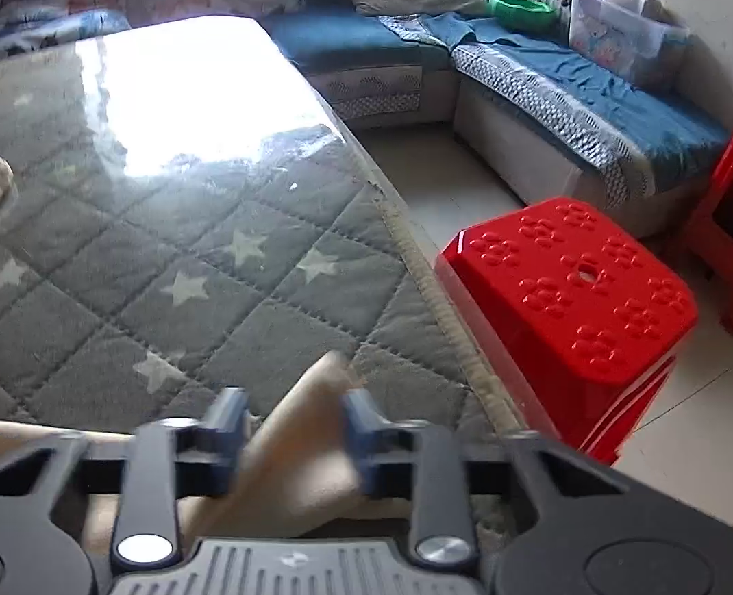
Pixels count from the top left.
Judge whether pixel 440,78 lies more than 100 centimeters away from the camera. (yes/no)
yes
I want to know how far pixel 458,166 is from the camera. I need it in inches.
64.4 inches
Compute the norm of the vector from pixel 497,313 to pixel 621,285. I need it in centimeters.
17.6 centimeters
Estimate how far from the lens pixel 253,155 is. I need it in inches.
12.4 inches
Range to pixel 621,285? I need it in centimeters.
57.4 centimeters
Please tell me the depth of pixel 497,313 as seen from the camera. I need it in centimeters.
55.4 centimeters
